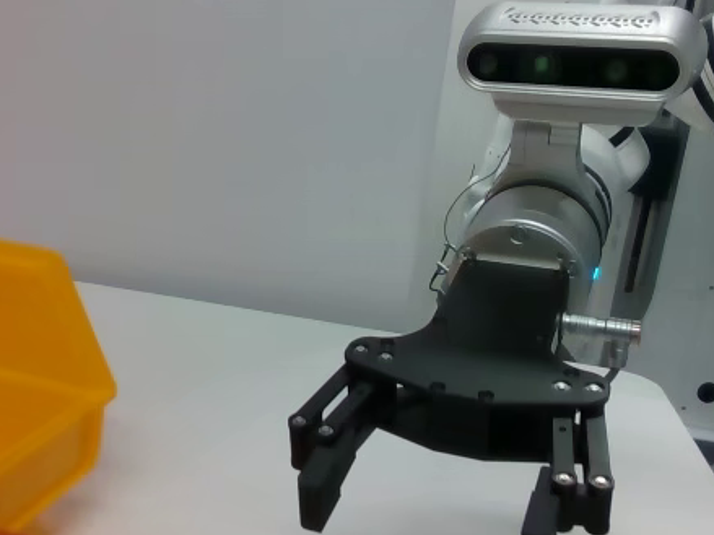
Checking: how far is the point at (431,496) from my camera right now?
(A) 545 mm
(B) 297 mm
(A) 545 mm
Compared with the point at (350,428), is the point at (409,39) closer to the camera?
(A) Yes
(B) No
(B) No
the point at (700,503) or the point at (407,251) nearer to camera
(A) the point at (700,503)
(B) the point at (407,251)
(A) the point at (700,503)
